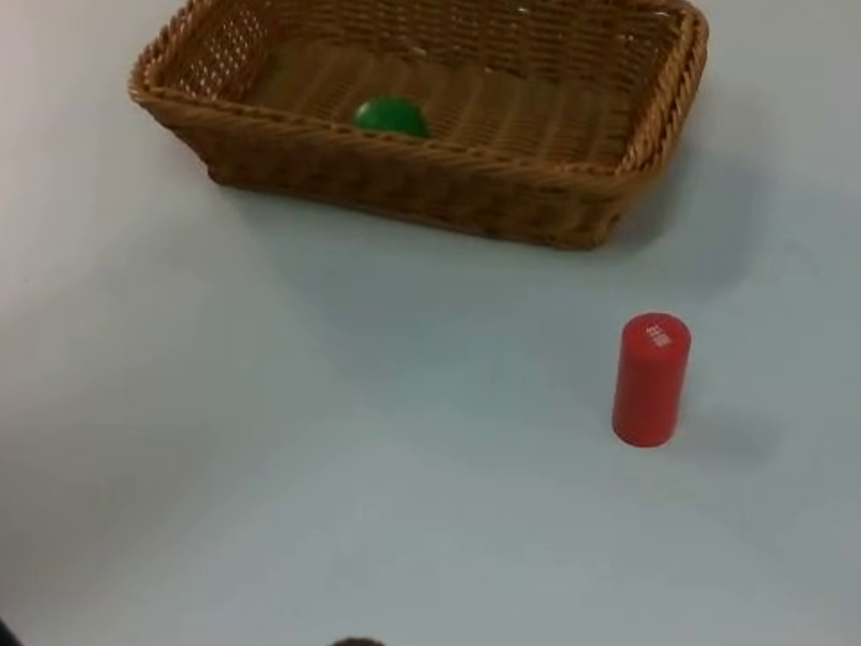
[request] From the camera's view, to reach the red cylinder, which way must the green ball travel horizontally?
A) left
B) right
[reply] B) right
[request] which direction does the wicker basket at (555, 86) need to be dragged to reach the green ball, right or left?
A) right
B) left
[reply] B) left
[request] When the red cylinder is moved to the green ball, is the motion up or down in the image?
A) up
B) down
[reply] A) up
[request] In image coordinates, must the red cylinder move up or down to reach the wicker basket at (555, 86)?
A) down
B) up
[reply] B) up
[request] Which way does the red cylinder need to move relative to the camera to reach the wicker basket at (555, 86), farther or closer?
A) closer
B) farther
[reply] B) farther
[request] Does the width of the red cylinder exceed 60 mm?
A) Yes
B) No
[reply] B) No
